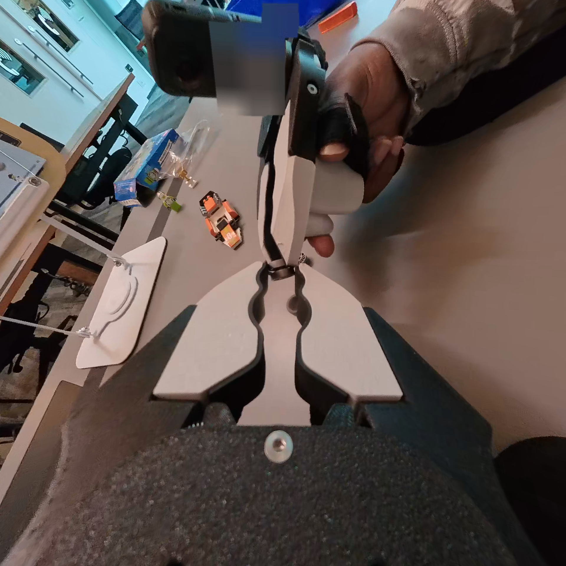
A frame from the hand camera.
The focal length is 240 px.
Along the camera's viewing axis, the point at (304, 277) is 11.4 cm out.
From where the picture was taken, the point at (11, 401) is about 190.1 cm away.
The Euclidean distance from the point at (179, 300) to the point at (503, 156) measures 37.6 cm.
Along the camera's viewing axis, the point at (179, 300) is 33.5 cm out.
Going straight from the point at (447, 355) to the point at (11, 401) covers 301.2 cm.
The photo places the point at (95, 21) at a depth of 422.7 cm.
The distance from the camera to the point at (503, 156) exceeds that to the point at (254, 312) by 9.8 cm.
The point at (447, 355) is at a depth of 15.8 cm.
